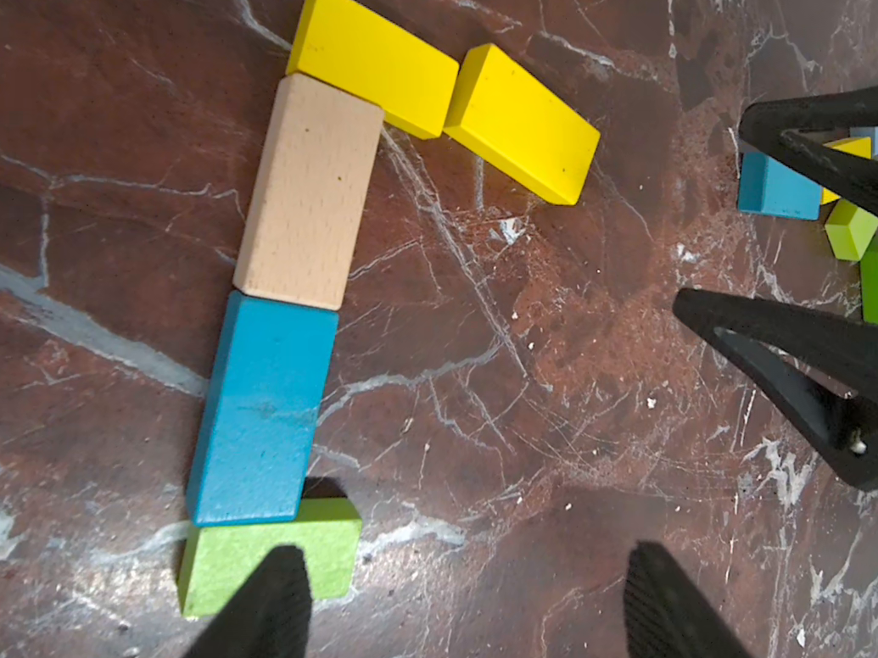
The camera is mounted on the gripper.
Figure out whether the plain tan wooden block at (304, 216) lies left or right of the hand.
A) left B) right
A) left
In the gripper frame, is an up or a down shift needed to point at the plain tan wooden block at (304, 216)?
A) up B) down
A) up
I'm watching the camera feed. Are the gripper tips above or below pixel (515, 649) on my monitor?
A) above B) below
A) above
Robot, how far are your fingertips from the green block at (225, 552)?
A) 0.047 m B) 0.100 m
B) 0.100 m
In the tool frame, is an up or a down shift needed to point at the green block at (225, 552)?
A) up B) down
B) down
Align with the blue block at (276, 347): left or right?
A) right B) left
B) left
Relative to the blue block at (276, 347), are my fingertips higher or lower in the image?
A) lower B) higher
A) lower
